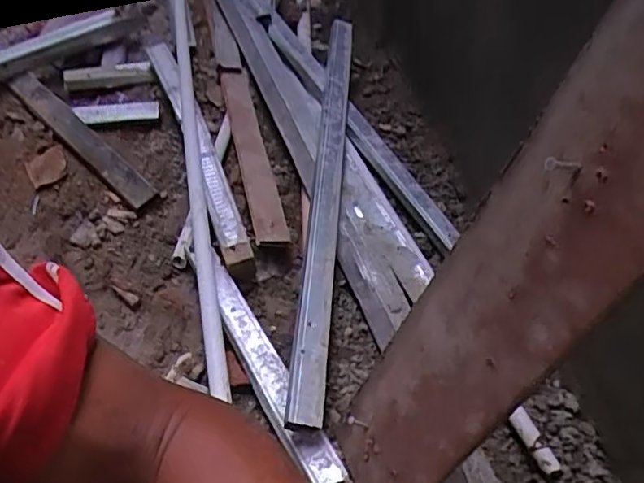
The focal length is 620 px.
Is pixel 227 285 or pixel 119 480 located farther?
pixel 227 285

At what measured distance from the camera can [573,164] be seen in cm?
29.3

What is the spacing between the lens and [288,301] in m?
0.622

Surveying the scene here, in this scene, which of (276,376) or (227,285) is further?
(227,285)

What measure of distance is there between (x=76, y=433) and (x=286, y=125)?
0.537 meters

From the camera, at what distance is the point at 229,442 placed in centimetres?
27.9

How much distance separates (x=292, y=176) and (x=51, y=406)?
1.648ft

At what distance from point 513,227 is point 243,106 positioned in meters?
0.542

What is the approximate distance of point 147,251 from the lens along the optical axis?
2.216 ft

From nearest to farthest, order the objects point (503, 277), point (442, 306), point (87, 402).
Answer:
point (87, 402), point (503, 277), point (442, 306)

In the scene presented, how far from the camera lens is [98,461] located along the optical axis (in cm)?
26.0

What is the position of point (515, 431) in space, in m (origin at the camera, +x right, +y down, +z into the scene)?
(0.169, 0.166, 0.538)

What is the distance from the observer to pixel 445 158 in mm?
734

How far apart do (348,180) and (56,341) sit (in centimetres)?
46.3

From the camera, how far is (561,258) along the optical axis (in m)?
0.308

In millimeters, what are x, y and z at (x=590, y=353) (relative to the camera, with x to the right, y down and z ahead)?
(229, 95, 527)

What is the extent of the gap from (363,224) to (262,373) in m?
0.193

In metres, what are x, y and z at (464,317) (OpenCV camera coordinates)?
(0.085, 0.045, 0.369)

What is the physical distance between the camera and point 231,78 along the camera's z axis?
33.25 inches

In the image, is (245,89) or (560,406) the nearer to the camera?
(560,406)

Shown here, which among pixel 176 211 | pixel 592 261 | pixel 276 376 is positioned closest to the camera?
pixel 592 261

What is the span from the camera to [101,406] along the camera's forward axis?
26.4cm

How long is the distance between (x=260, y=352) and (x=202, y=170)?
0.233m
